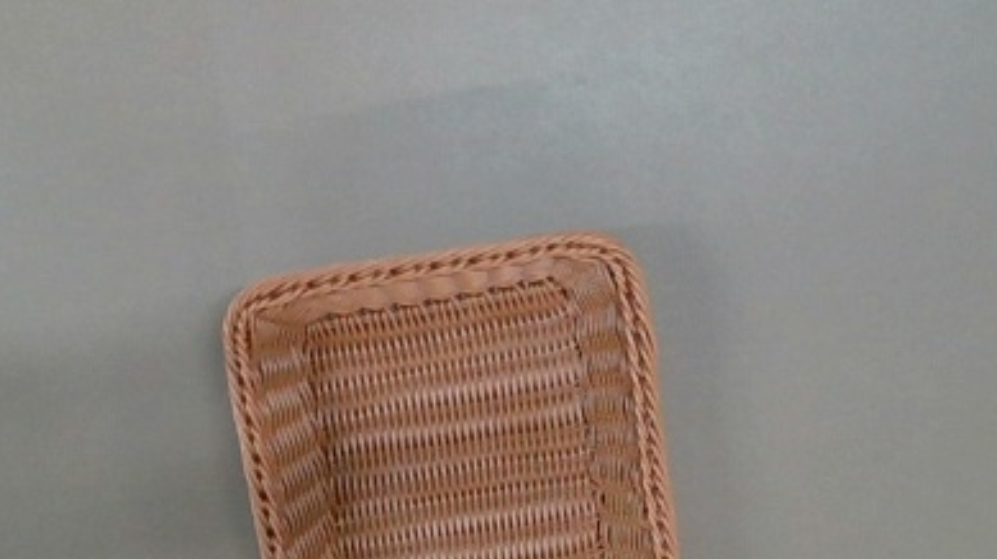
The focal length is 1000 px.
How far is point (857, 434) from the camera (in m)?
0.631
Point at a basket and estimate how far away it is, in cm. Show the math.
Position in the image: (447, 411)
Endpoints: (265, 556), (671, 498)
Size in pixels = √((671 - 265)² + (556 - 498)²) = 410 px
Actual size ≈ 23.6 cm
Depth = focal length × actual size / size in pixels = 1000 × 23.6 / 410 = 57.6 cm
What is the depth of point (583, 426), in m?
0.621
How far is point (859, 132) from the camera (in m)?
0.609
